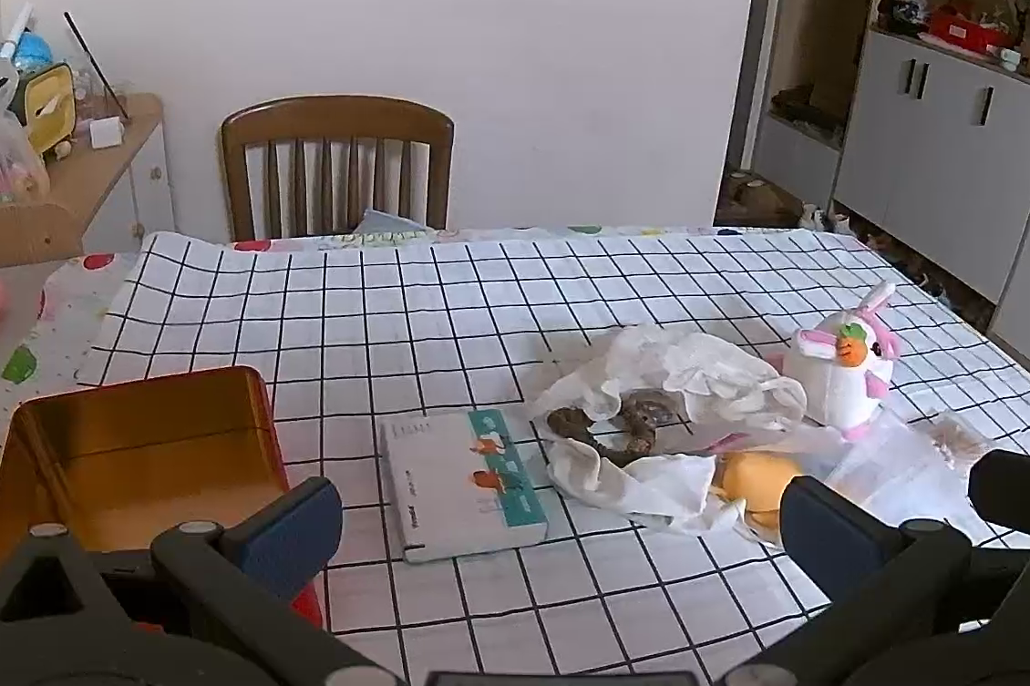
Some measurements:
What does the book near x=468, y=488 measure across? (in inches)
approximately 3.3 inches
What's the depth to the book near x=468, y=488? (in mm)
approximately 402 millimeters
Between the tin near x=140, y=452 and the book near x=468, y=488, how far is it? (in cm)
approximately 23.6 centimeters
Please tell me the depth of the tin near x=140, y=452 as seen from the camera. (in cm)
approximately 40.3 centimeters
